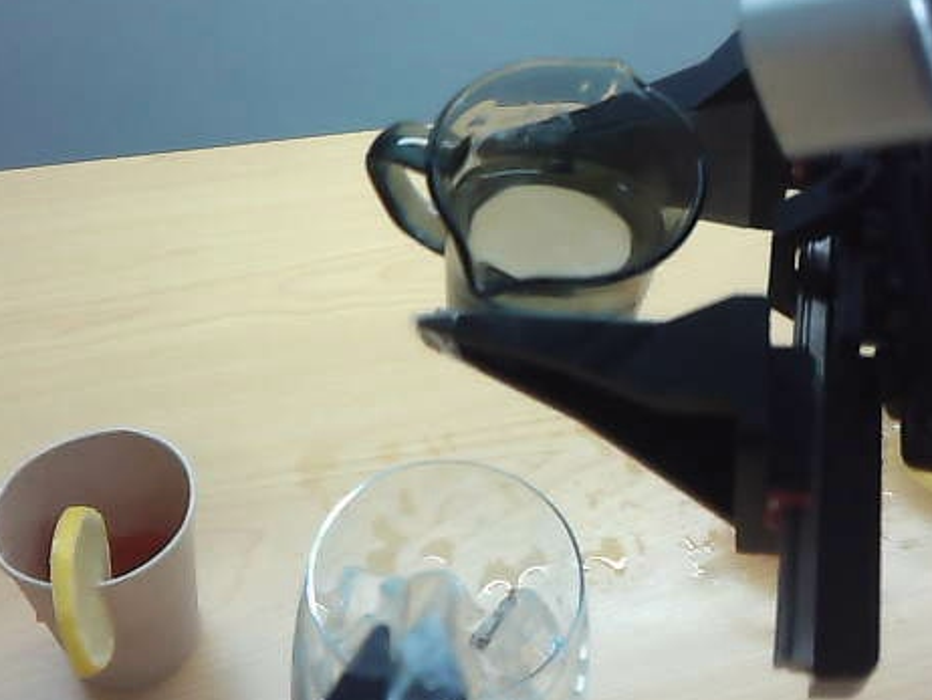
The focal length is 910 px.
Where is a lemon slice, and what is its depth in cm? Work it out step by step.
Pixel: (79, 545)
Opposite edges: (77, 506), (86, 676)
Span in pixels = sqrt((86 - 77)**2 + (676 - 506)**2) = 170 px
True span ~ 5.5 cm
Distance = focal length * true span / span in pixels = 910 * 5.5 / 170 = 29.4 cm
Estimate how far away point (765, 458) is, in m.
0.163
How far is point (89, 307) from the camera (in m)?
0.569
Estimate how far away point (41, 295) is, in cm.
57.5
